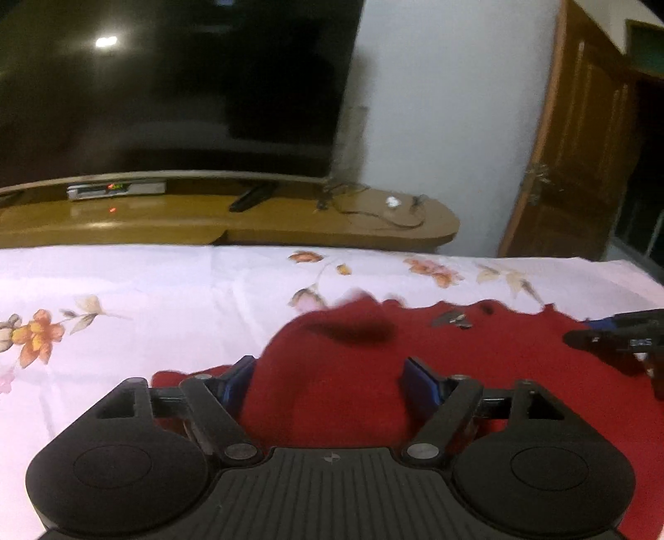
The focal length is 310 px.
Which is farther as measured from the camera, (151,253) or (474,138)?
(474,138)

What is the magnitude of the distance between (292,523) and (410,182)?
3.863 feet

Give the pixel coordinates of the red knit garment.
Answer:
(477,374)

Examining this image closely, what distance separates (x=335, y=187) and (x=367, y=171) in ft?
0.65

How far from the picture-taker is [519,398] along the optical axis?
8.1cm

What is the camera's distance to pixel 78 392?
0.13m

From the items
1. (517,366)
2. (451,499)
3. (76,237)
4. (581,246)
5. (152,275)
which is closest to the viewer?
(451,499)

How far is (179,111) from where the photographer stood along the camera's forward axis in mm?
545

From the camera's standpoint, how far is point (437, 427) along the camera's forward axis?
0.236 ft

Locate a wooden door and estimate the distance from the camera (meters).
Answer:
[580,145], 1.029 meters

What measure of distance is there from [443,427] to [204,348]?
16.0 cm

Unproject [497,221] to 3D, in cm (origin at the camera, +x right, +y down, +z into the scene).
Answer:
(77.3, -31.4, 131.0)

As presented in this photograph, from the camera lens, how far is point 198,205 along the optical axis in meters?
0.63

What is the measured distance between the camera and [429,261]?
37.8 centimetres

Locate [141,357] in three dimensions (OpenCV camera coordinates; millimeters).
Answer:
(-119, 43, 165)

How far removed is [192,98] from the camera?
21.19 inches

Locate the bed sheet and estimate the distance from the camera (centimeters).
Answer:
[165,291], 22.5 centimeters

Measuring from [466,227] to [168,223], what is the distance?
117.8cm

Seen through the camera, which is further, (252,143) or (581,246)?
(581,246)

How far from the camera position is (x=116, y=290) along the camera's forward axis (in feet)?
0.69
